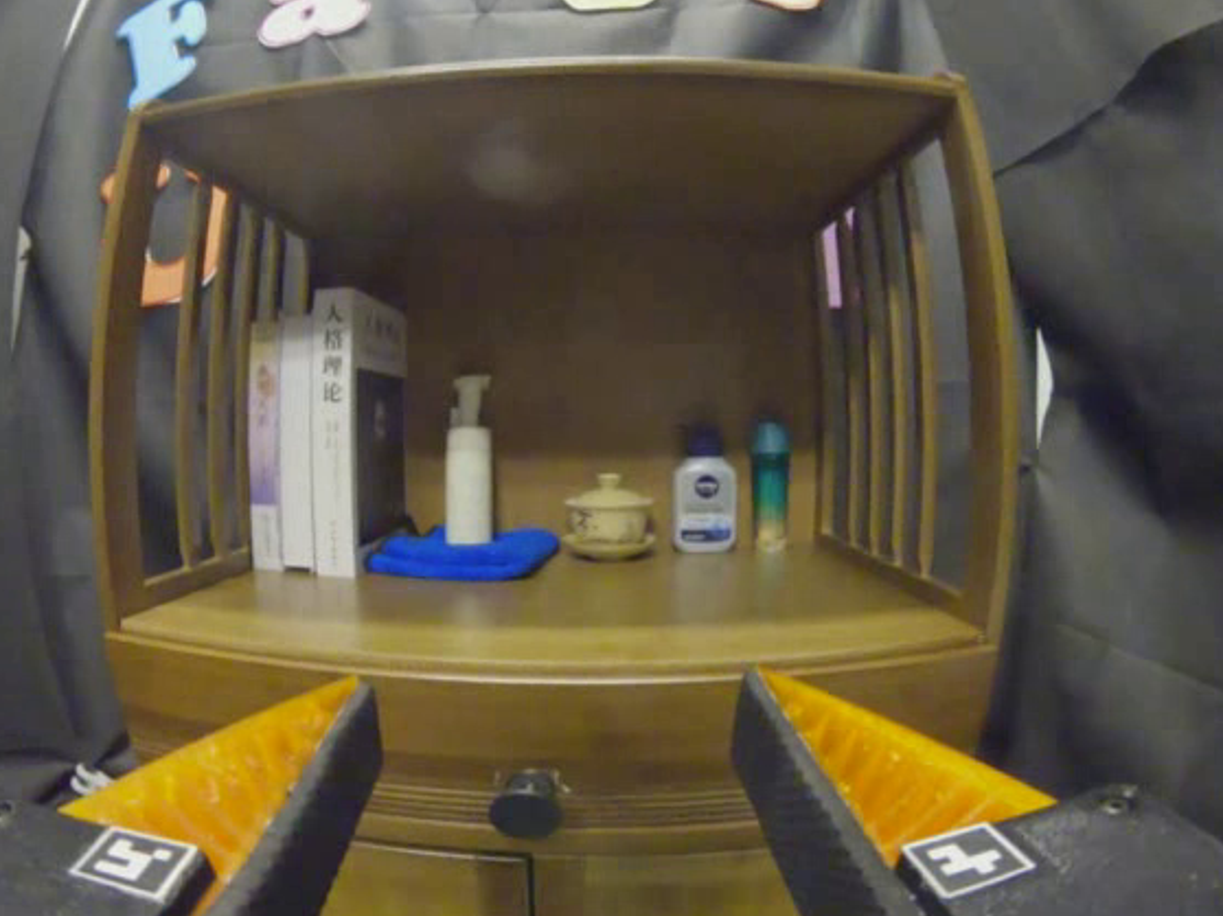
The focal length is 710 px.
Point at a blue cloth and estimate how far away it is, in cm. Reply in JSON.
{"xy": [417, 553], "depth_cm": 56.2}
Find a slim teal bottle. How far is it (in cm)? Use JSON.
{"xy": [768, 432], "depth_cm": 66.0}
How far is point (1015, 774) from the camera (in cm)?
72.3
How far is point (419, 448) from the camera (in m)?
0.706
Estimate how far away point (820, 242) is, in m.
0.658
